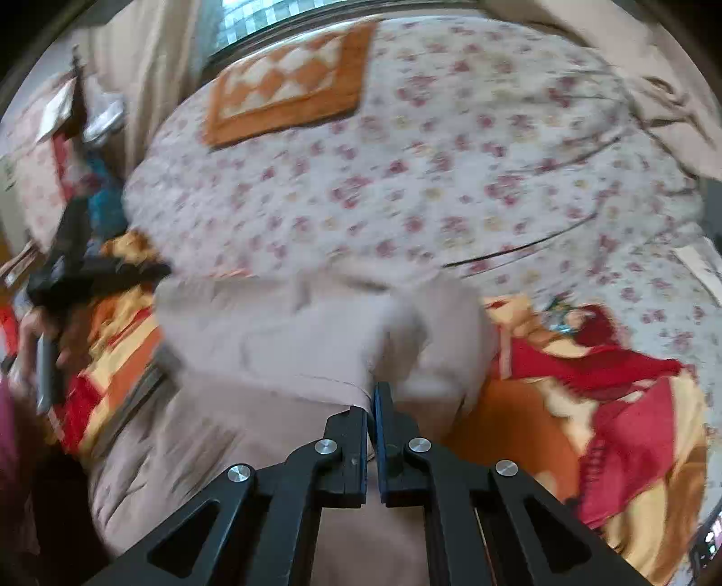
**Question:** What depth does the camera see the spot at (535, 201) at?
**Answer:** 34.0 centimetres

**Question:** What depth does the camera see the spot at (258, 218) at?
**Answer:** 49.4 centimetres

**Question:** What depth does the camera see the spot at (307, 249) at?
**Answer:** 46.8 centimetres

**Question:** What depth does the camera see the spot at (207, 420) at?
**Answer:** 23.8 centimetres

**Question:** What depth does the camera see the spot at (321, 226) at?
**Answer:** 45.3 centimetres

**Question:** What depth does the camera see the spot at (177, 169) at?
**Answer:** 55.6 centimetres

